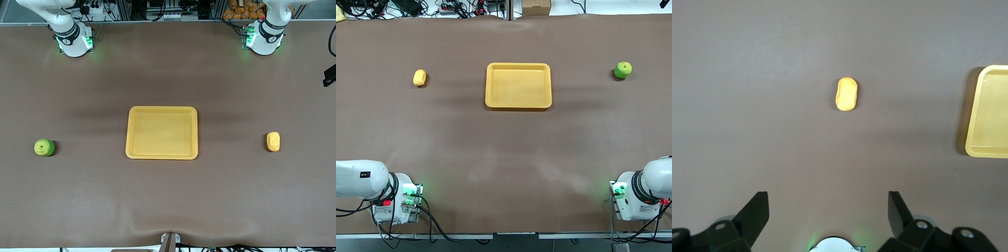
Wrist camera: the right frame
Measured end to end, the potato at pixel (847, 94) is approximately 9 centimeters.
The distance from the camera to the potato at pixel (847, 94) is 55 centimeters.
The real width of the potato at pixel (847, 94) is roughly 6 centimeters.
